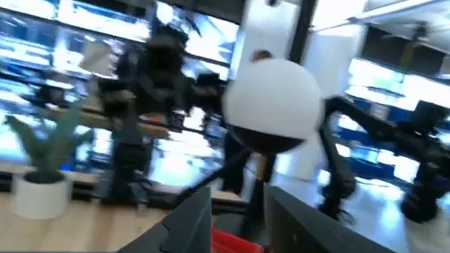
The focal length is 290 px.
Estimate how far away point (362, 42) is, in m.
4.358
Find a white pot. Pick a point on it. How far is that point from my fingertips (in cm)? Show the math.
Where the fingertips would meet: pixel (241, 200), depth ≈ 11.0 cm
White pot: pixel (39, 200), depth ≈ 55.5 cm
Ahead = object depth − fingertip depth = 55.5 − 11.0 = 44.5 cm
Right of the fingertips ≈ -34.7 cm
Down from the fingertips ≈ 7.9 cm
Straight-line distance = √(ahead² + right² + down²) = √(44.5² + (-34.7)² + 7.9²) = 57.0 cm
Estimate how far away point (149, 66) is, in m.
0.459
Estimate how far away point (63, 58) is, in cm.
364.7
